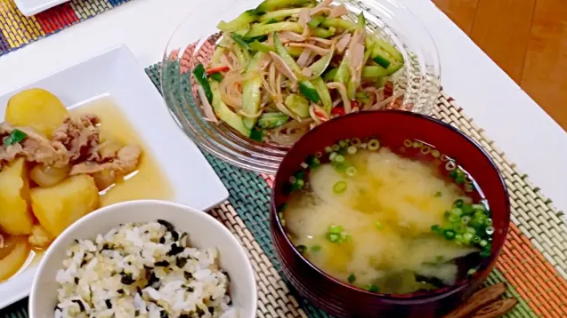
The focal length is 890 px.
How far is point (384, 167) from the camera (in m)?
0.480
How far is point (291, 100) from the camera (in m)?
0.539
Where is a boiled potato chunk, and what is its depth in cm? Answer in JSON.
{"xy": [12, 199], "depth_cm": 51.0}
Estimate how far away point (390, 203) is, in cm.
47.2
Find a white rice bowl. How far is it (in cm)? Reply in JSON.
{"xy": [143, 313], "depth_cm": 45.0}
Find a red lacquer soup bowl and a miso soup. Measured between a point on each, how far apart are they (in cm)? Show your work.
Red lacquer soup bowl: pixel (399, 143), depth ≈ 47.8 cm
Miso soup: pixel (388, 217), depth ≈ 46.8 cm
Difference in the image plane ≈ 4.1 cm
Depth difference = 47.8 − 46.8 = 1.0 cm
Distance = √(difference in the image plane² + depth difference²) = √(4.1² + 1.0²) = 4.2 cm
